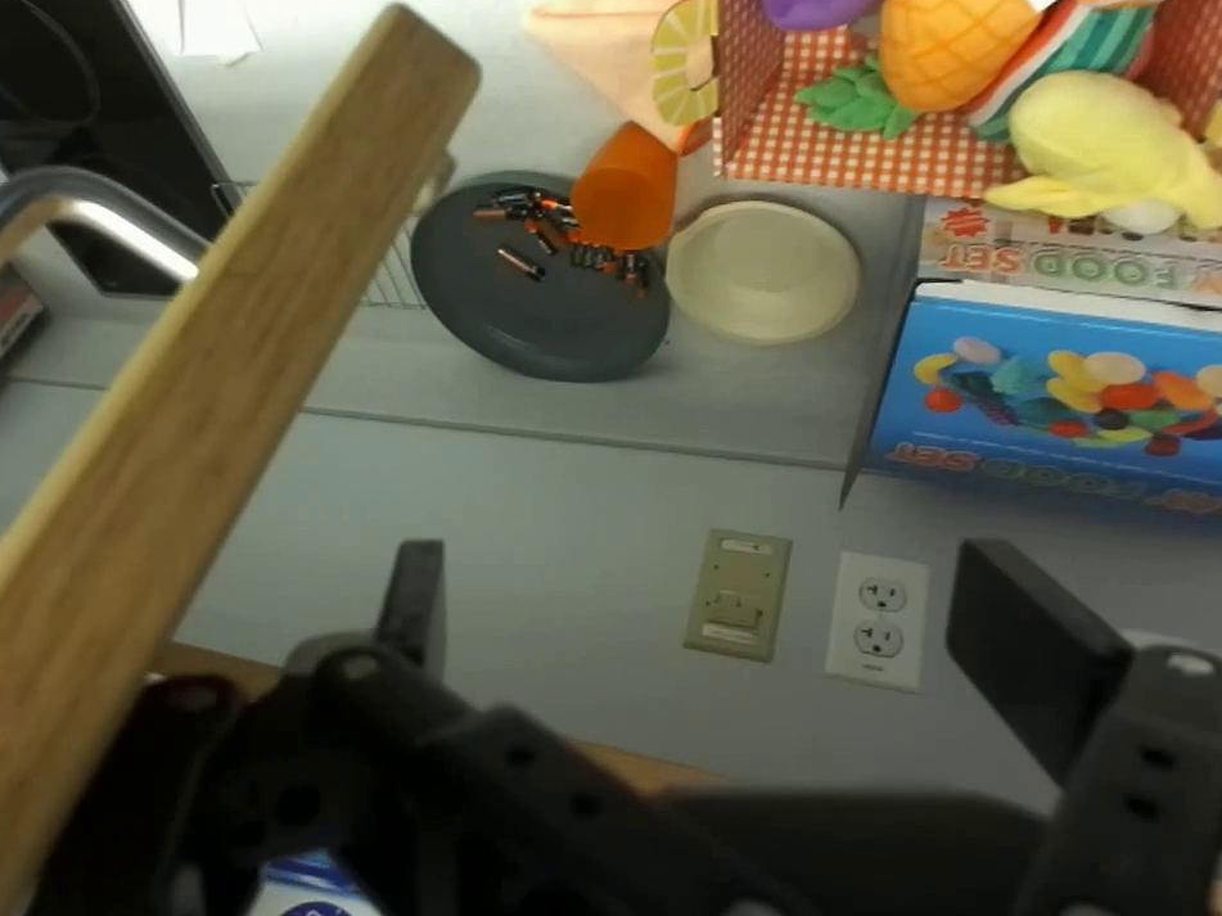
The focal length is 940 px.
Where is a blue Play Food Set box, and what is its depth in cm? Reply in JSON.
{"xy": [1108, 402], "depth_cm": 59.5}
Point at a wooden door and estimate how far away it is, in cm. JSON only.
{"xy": [189, 429], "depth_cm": 10.3}
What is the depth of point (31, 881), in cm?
8.7
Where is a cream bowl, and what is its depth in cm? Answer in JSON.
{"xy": [765, 274], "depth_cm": 82.2}
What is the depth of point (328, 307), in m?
0.117
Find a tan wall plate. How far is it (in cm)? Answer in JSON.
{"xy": [739, 595], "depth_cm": 81.1}
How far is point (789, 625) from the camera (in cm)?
78.9
